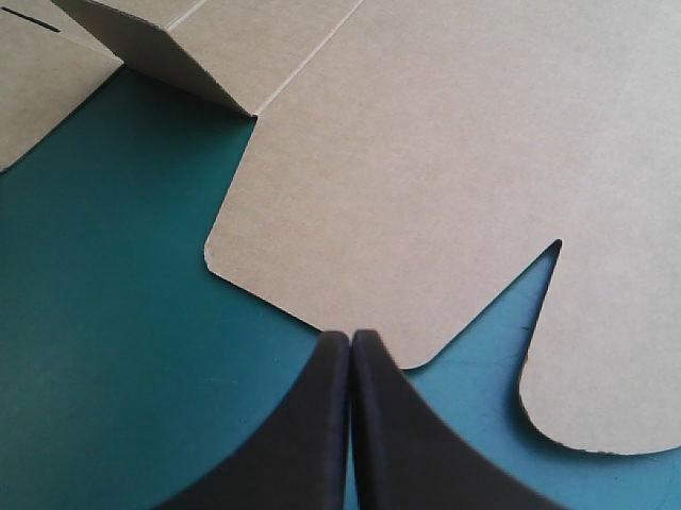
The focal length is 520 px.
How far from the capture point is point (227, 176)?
28.1 centimetres

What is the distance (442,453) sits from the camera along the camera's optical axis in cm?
7.2

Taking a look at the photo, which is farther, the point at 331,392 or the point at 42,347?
the point at 42,347

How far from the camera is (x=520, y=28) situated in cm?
32.7

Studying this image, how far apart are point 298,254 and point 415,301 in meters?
0.059

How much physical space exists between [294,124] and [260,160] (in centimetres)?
3.1

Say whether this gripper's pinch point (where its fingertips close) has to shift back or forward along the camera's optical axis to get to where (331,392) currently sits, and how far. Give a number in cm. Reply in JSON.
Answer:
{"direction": "back", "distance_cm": 3.2}

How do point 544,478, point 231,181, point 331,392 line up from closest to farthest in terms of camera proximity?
point 331,392
point 544,478
point 231,181

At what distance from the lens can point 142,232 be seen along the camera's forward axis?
10.35 inches

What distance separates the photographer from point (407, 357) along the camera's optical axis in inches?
8.82

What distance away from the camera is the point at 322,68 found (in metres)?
0.315

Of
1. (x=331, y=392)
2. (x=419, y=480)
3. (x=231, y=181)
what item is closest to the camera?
(x=419, y=480)

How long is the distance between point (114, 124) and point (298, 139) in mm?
105

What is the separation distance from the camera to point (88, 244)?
0.258m

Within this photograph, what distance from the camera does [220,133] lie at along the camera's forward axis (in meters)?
0.297

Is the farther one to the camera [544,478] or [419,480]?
[544,478]

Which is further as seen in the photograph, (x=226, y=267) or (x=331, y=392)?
(x=226, y=267)

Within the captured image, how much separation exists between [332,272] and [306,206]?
4.0 centimetres

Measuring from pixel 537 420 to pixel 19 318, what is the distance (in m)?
0.226

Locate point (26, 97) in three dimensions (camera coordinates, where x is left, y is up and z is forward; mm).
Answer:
(180, 77, 305)

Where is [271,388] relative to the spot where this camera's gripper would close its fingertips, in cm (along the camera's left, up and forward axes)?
(3.0, -3.5, 10.2)

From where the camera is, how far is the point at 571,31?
1.063ft

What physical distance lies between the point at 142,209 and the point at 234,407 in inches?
4.45

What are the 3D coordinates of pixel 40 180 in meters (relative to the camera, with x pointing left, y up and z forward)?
(0.156, 0.026, 0.277)

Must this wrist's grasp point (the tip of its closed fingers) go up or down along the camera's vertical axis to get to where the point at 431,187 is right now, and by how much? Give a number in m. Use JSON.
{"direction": "up", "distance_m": 0.054}

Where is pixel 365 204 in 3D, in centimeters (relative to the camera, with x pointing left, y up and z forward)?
(-1.3, 1.3, 26.6)

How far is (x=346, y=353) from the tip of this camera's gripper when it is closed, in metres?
0.020
